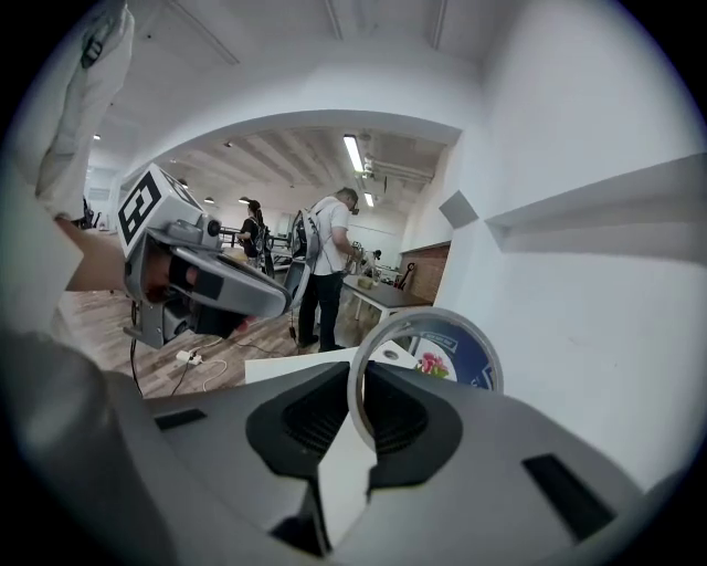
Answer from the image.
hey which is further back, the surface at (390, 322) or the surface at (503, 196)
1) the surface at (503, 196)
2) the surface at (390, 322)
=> 1
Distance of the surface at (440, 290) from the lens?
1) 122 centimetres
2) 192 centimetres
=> 1
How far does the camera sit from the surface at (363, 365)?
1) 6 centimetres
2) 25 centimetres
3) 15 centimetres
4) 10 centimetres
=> 4
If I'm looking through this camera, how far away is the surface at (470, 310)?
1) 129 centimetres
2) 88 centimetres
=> 2
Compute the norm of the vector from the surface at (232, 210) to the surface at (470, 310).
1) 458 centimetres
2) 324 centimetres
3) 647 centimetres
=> 3
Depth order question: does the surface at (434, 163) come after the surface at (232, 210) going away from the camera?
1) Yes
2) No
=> 2
